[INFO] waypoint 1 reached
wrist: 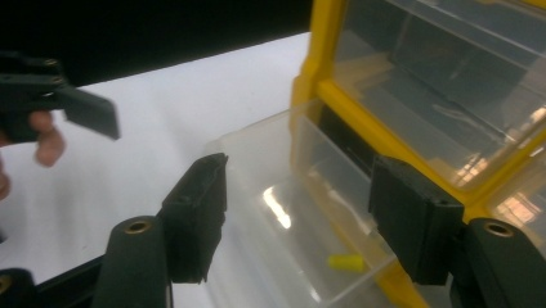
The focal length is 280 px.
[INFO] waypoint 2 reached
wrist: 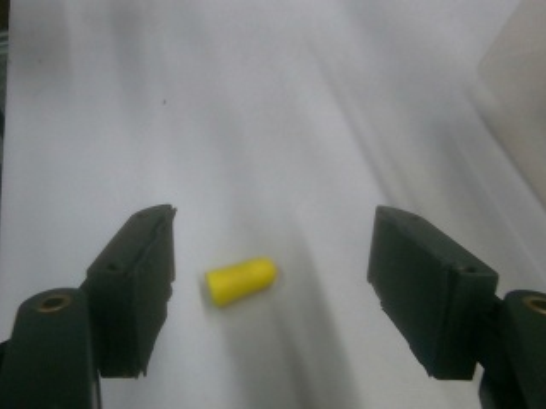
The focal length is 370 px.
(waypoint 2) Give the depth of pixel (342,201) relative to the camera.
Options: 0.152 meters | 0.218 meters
0.152 meters
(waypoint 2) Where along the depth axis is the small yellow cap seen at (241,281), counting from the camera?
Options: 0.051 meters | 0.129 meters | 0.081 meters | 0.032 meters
0.129 meters
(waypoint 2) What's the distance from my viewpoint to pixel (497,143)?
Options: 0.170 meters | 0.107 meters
0.170 meters
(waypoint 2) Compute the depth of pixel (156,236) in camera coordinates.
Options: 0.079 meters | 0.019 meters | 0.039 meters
0.079 meters
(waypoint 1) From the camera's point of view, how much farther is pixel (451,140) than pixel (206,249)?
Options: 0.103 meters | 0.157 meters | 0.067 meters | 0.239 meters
0.067 meters
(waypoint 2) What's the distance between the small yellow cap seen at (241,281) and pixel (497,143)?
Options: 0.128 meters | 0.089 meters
0.128 meters
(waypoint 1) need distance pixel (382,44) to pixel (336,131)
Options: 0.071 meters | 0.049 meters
0.071 meters
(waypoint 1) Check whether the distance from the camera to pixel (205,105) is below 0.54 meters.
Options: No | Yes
Yes
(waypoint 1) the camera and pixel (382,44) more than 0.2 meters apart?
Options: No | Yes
No
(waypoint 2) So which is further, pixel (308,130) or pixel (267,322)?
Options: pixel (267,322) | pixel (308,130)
pixel (308,130)
